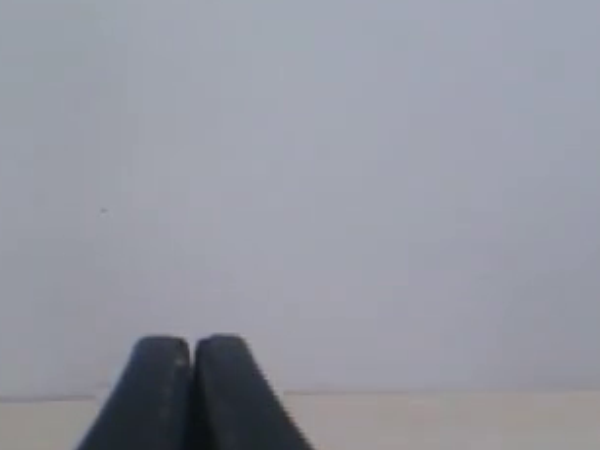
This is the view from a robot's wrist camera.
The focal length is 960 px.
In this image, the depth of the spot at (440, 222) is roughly 682 millimetres.
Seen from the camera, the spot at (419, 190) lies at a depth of 671 millimetres.
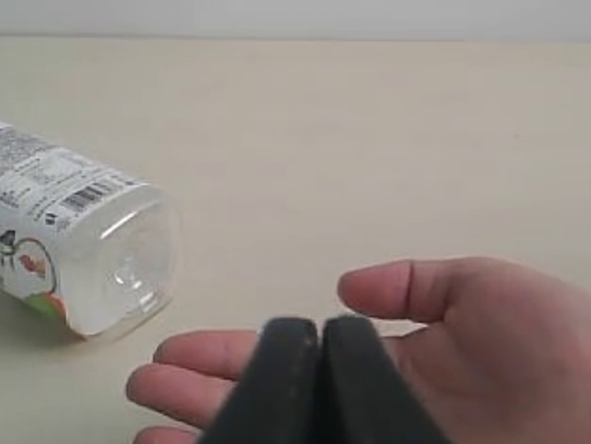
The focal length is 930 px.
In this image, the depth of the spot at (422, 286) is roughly 285 millimetres.
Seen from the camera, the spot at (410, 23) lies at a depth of 668 millimetres.
